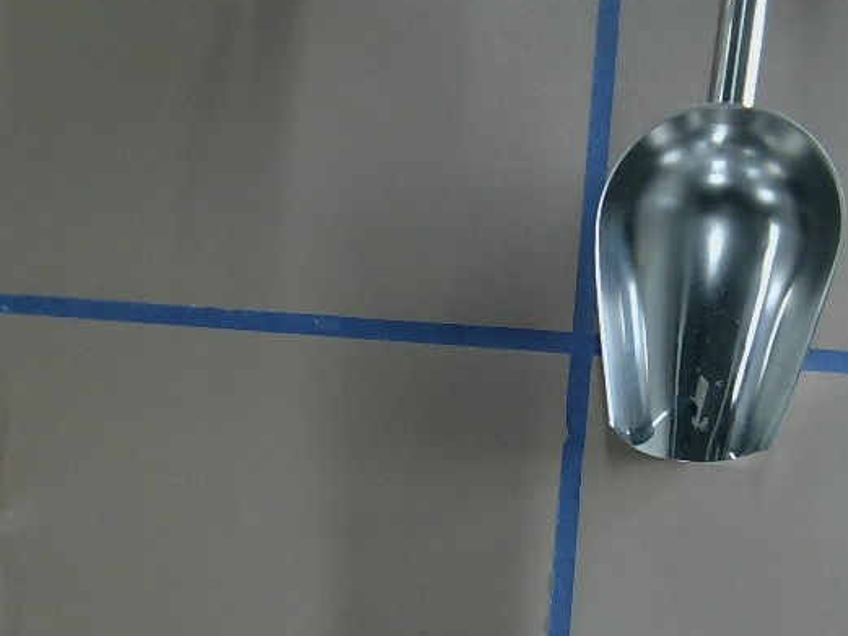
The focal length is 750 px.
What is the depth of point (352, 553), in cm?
35.3
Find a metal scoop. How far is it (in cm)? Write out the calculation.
Position in the image: (721, 207)
Opposite edges: (598, 220), (838, 232)
Span in pixels = √((838 - 598)² + (232 - 220)²) = 240 px
True span ≈ 9.6 cm
Distance from the camera = focal length × true span / span in pixels = 750 × 9.6 / 240 = 30.0 cm
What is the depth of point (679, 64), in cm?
34.9
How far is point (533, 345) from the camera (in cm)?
35.0
